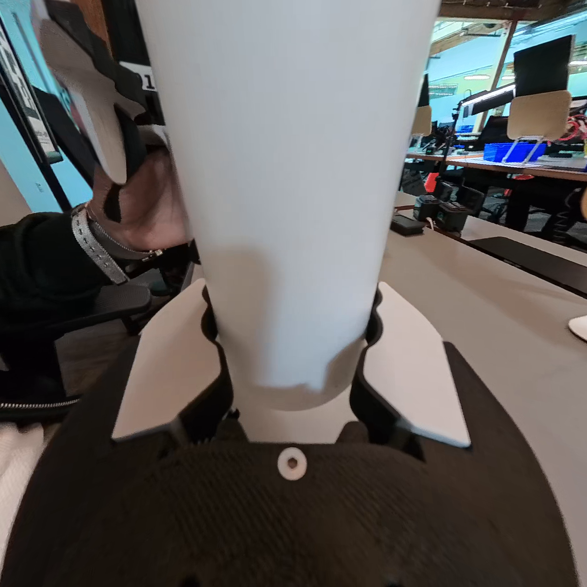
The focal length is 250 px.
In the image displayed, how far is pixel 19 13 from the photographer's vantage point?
10.750 feet

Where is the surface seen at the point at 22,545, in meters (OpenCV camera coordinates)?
(-0.047, 0.044, 0.043)

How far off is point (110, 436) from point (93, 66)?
0.469 ft

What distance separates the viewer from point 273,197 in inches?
2.44

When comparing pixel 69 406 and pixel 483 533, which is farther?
pixel 69 406

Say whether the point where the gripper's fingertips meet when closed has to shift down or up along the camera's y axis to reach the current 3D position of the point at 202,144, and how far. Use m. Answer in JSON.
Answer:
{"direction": "up", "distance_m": 0.029}

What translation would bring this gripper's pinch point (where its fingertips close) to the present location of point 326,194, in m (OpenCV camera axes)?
(0.009, -0.018, -0.083)

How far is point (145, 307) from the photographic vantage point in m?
0.36

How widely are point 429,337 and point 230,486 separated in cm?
7.8

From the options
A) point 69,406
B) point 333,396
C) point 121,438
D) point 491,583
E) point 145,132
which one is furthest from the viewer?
point 69,406

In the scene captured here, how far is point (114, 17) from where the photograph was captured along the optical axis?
169 mm

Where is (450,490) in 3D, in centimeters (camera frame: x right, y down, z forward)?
(3.0, 3.8, 4.7)

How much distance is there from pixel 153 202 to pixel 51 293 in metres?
0.18

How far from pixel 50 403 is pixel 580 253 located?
2.831 ft

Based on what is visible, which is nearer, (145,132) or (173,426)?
(173,426)

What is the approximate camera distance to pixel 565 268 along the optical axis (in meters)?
0.44

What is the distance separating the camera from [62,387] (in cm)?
29.7

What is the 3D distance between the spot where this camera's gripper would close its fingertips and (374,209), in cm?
8.0

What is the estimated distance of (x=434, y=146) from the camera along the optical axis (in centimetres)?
233.7

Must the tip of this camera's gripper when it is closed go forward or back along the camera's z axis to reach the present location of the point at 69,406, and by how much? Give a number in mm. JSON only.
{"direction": "forward", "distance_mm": 95}

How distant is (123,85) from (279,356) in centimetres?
15.9

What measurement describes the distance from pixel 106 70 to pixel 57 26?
0.03 m

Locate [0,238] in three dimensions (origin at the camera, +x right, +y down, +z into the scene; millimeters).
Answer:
(-299, -56, 251)

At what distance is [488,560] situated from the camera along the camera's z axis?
0.129 feet

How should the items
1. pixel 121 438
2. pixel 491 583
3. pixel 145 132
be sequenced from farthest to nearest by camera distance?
pixel 145 132 → pixel 121 438 → pixel 491 583

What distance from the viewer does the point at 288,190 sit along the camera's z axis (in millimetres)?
61

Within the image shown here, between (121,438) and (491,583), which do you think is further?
(121,438)
